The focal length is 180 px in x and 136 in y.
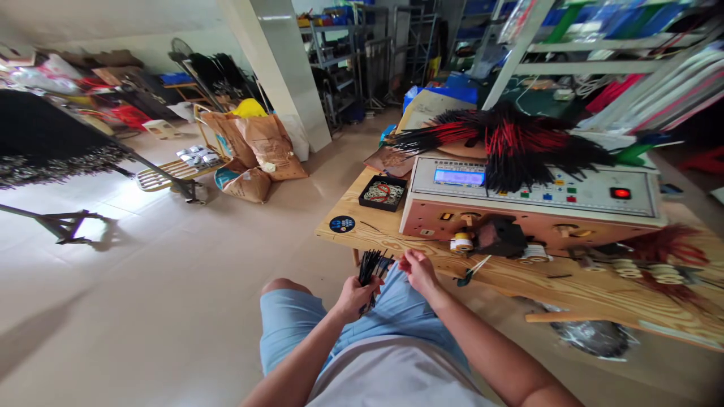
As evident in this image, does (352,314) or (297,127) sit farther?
(297,127)

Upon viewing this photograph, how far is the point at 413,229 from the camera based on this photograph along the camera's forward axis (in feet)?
1.775

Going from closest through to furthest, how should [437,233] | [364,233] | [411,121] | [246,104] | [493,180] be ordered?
1. [493,180]
2. [437,233]
3. [364,233]
4. [411,121]
5. [246,104]

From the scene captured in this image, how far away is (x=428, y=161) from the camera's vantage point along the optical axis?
1.400 ft

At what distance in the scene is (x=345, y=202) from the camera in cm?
75.5

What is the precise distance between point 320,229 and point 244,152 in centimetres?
184.5

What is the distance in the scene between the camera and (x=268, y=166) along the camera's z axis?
176.2 cm

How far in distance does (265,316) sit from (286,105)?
2.256 meters

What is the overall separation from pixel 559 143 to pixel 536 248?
1.009 ft

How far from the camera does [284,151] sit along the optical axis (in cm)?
169.9

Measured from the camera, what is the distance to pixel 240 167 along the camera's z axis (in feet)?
6.479

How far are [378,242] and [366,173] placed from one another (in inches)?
18.09

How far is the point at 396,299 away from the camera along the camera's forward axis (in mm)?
554

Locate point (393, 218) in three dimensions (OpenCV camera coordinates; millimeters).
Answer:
(112, 56, 696)

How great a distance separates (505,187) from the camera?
370 millimetres

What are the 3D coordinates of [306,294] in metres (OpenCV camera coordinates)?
(-0.198, 0.387, 0.595)

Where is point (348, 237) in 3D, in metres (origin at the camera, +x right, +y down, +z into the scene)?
(-0.059, 0.142, 0.632)

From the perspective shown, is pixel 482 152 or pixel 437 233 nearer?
pixel 482 152

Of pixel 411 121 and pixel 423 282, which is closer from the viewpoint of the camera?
pixel 423 282

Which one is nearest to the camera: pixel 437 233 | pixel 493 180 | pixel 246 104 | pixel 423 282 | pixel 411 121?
pixel 493 180

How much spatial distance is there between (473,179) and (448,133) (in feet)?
0.527

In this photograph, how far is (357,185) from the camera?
81.9cm

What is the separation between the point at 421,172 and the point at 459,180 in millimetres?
88
